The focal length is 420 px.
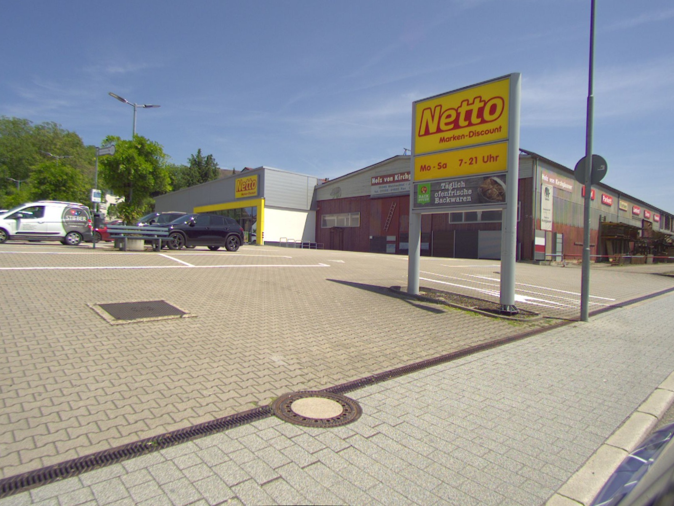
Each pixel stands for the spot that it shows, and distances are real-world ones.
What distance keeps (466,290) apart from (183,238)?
11.2 metres

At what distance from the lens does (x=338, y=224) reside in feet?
144

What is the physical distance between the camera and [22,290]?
6.49 metres

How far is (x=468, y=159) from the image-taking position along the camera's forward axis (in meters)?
9.49

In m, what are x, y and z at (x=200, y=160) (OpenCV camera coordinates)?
(-24.11, -15.69, 72.02)

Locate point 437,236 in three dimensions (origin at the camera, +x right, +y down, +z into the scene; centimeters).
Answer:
(744, -120, 3181)

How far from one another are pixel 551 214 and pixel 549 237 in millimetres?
1803

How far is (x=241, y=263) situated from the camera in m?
12.0

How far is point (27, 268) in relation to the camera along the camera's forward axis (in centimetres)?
798

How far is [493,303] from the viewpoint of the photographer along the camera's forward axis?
31.1 ft

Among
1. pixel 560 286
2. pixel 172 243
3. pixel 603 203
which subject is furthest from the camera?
pixel 603 203

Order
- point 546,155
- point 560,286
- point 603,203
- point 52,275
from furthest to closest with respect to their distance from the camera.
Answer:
1. point 603,203
2. point 546,155
3. point 560,286
4. point 52,275

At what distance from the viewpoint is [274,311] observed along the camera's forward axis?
6862 millimetres

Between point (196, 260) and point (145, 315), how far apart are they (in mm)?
6111

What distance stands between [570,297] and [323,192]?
31056mm

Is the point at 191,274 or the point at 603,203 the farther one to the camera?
the point at 603,203

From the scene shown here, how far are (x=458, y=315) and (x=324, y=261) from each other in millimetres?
7625

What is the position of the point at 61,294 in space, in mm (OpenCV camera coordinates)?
(-4511, 647, 6541)

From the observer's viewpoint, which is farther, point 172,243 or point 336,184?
point 336,184

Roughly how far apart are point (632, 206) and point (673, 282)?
3003cm

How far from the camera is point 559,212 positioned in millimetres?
30233

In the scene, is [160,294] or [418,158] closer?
[160,294]

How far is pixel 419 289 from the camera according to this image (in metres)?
10.5
